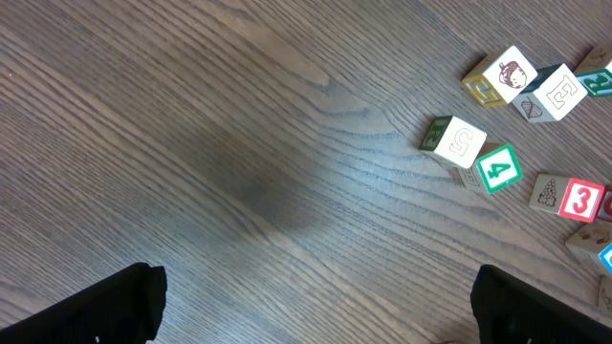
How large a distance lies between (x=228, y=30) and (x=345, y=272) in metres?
0.218

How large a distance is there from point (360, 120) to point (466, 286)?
17.4 centimetres

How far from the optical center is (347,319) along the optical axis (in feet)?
0.881

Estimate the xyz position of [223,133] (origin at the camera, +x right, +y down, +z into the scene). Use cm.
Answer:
(-6.6, -3.1, 24.6)

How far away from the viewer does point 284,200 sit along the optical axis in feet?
0.833

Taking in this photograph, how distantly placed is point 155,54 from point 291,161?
13.2cm

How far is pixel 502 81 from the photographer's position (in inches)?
8.78

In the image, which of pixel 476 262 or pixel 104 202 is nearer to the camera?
pixel 104 202

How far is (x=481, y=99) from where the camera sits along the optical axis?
246 mm

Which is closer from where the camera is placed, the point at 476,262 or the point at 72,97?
the point at 72,97

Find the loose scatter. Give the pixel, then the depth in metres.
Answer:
(497, 166), 0.229 metres

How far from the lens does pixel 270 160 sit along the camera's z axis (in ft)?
0.820

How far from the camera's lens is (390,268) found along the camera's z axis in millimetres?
266

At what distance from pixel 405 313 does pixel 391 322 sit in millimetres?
15

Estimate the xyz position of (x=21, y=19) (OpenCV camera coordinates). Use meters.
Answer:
(-0.212, -0.114, 0.229)

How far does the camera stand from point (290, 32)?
0.789 ft

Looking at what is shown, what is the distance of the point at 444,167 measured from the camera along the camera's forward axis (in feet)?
0.850
